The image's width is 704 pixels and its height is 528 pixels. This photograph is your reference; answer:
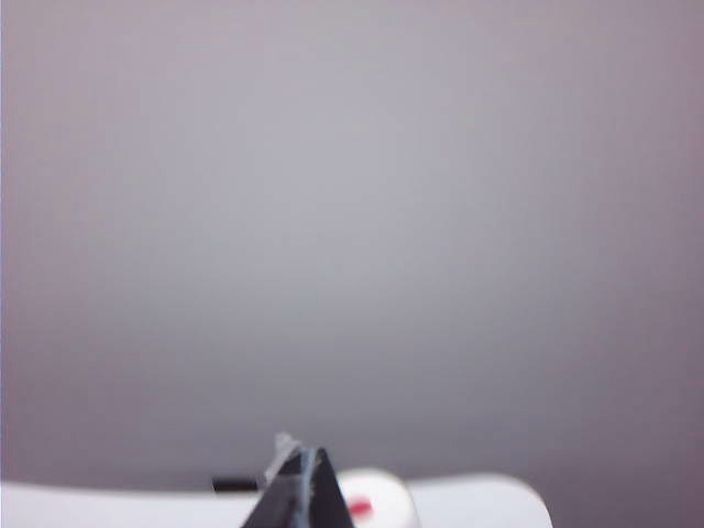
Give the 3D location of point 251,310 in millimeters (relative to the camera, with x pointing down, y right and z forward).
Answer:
(81, -178, 834)

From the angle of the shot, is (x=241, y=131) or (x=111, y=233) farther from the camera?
(x=111, y=233)

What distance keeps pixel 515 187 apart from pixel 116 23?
2.021 ft

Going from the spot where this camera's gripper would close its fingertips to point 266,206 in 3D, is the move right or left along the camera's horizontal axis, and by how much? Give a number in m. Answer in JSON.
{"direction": "left", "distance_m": 0.133}

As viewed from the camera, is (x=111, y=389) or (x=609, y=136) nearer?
(x=609, y=136)

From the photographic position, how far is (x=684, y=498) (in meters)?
0.788

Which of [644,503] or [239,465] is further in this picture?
[239,465]

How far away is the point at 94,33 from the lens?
28.76 inches

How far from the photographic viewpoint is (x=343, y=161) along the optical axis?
734 millimetres

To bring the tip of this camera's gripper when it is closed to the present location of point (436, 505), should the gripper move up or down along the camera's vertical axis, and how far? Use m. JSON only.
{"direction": "down", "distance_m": 0.191}

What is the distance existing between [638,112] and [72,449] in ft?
3.753

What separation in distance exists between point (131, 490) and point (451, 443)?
652 millimetres

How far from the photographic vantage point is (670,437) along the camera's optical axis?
76.1 centimetres

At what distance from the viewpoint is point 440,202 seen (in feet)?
2.383

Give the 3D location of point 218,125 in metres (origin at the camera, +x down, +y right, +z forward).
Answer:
(-0.204, -0.209, 0.748)

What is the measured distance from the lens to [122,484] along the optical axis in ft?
3.310

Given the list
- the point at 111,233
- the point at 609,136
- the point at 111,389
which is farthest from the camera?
the point at 111,389

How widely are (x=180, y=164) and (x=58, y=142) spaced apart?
206 millimetres

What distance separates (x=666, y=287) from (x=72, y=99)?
915mm

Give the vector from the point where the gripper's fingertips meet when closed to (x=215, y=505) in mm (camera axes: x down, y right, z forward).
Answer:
(211, -137, 417)

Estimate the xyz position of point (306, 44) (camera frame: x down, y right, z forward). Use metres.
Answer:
(-0.300, -0.072, 0.692)

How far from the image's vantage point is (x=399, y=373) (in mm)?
818

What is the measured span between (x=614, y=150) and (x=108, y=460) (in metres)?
1.045

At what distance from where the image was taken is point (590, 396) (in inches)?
30.19

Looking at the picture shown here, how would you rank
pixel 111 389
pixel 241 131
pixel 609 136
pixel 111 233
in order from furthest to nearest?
pixel 111 389, pixel 111 233, pixel 241 131, pixel 609 136

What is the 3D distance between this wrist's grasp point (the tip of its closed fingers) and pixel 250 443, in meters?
0.897

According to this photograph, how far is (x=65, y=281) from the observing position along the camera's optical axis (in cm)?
88.2
